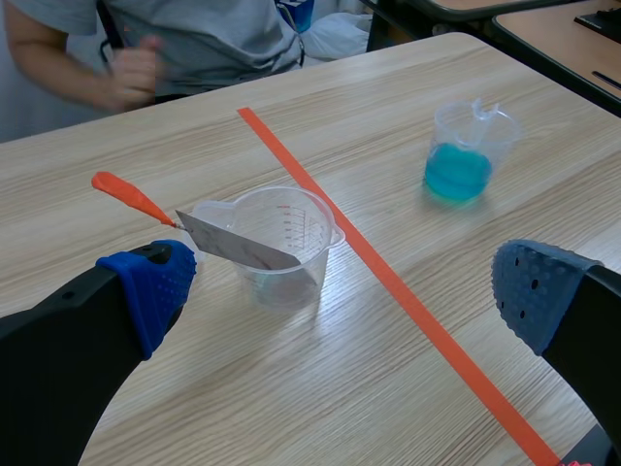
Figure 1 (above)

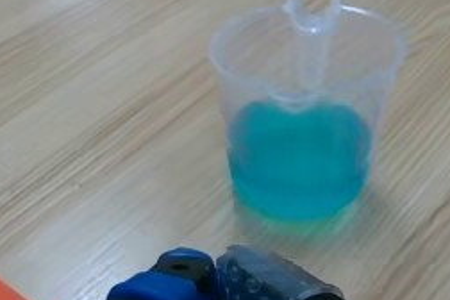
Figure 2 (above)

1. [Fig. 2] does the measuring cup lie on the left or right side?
Right
